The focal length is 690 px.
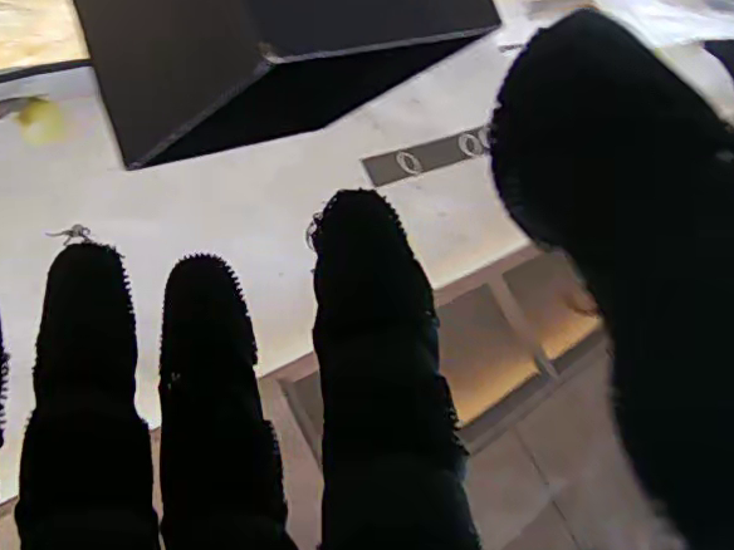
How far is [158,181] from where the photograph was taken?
1.958ft

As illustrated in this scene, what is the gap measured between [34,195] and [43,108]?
8.4 cm

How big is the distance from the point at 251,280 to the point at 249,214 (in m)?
0.066

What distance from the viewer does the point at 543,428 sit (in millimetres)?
772

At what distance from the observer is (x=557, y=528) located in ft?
2.411

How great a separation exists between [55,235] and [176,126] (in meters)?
0.292

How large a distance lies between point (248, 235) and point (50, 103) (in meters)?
0.213

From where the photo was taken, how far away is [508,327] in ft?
2.603

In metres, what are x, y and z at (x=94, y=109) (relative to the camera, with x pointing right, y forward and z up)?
(-0.246, 0.582, 0.149)

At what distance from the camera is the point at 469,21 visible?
310 millimetres

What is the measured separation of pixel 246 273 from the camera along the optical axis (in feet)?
2.027

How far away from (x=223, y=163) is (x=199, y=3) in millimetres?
390

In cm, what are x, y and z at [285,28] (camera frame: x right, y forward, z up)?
(-3.0, 24.3, 9.1)

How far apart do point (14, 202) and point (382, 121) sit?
0.414 meters

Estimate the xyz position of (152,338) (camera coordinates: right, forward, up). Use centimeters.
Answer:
(-17.7, 55.2, -5.2)

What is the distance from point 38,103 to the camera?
21.92 inches

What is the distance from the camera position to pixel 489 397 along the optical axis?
2.435 feet

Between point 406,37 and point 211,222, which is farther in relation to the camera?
point 211,222

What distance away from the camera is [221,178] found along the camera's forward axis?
63.4 cm
